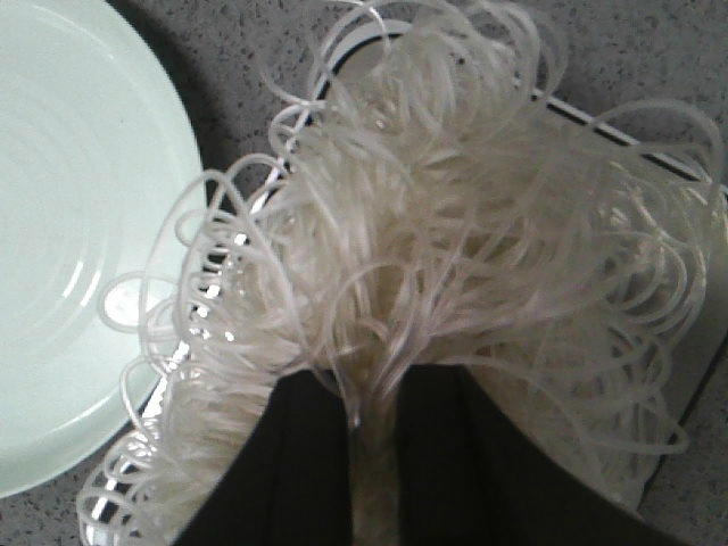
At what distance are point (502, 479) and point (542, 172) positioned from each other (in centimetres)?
7.5

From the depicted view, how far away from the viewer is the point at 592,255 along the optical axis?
0.415ft

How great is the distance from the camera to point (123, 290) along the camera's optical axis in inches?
7.82

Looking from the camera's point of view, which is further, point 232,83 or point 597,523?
point 232,83

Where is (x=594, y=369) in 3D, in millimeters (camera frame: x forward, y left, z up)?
(130, -54, -25)

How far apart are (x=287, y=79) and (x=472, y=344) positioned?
0.397ft

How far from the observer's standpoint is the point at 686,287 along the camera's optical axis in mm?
177

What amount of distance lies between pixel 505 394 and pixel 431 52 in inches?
3.19

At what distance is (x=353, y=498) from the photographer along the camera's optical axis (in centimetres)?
10.6

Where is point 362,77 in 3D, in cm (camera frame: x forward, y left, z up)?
(14.1, 0.0, 4.6)

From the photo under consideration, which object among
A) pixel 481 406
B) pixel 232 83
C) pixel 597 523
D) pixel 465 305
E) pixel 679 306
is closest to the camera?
pixel 597 523

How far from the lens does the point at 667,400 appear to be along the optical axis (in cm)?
19.0

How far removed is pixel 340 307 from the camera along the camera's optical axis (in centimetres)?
12.4

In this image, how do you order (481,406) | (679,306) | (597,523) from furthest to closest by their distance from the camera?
(679,306), (481,406), (597,523)

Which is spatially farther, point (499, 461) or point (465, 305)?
point (465, 305)

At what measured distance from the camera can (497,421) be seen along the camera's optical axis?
94 millimetres

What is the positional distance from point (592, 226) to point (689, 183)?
78 mm

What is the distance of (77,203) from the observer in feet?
0.659

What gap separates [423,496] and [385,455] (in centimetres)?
2.5

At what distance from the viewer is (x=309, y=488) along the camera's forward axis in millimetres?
82

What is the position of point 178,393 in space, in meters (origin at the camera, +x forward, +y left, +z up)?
(0.141, 0.046, -0.033)

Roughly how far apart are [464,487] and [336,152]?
79 millimetres

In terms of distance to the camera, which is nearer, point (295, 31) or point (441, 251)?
point (441, 251)
